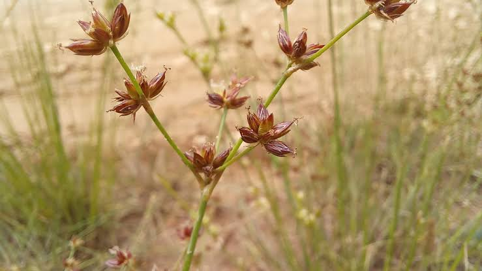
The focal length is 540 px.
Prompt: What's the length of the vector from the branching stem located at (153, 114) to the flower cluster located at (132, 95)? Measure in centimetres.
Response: 0.4 centimetres

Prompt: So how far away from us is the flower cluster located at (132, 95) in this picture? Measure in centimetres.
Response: 7.8 centimetres

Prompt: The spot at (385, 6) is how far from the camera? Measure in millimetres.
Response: 80 millimetres

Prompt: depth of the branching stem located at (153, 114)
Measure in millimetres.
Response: 78 millimetres

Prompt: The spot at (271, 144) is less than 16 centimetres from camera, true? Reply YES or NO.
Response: YES

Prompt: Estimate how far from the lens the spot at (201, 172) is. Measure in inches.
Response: 3.3 inches

